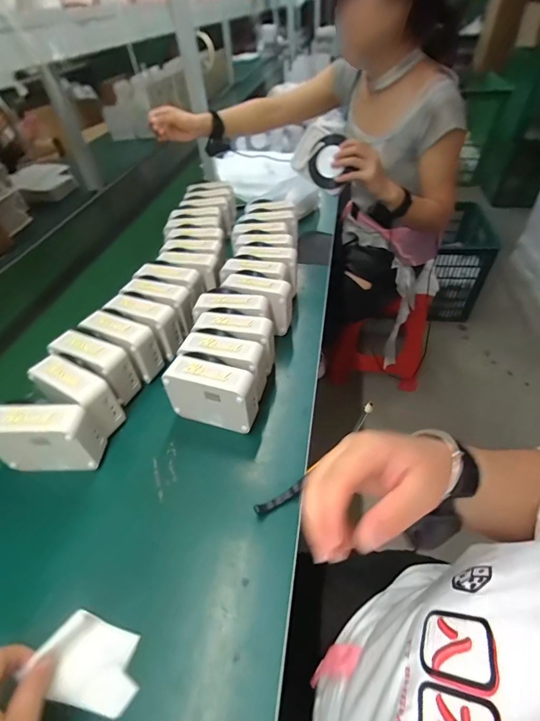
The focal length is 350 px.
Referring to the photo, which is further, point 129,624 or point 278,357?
point 278,357

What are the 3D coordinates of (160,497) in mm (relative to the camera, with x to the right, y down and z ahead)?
(-146, 183, 462)

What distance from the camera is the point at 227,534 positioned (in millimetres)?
430

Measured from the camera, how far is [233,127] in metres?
1.025

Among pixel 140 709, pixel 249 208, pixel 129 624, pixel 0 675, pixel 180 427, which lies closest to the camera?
pixel 0 675

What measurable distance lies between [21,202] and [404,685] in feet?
4.820

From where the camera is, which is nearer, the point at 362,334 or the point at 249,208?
the point at 249,208

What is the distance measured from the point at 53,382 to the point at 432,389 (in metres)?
1.423

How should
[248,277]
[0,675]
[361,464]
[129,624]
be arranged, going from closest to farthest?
1. [361,464]
2. [0,675]
3. [129,624]
4. [248,277]

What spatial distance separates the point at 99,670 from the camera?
1.090ft

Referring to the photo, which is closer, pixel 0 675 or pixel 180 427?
pixel 0 675

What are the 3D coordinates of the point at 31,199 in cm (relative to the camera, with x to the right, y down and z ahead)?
(-80.0, -53.9, 116.5)

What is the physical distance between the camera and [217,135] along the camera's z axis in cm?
91.1

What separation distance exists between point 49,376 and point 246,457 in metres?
0.298

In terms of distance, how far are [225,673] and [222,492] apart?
179 mm

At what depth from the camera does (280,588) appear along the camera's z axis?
15.15 inches

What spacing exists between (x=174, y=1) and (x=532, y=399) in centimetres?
173.4

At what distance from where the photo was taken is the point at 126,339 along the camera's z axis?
53.7 cm

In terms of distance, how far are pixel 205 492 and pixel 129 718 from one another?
21.3cm

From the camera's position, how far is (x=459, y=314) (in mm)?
1620

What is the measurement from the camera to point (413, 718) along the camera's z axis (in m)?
0.232

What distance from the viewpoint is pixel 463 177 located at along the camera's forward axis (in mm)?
1737

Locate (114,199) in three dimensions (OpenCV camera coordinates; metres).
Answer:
(-0.696, -0.720, 1.554)
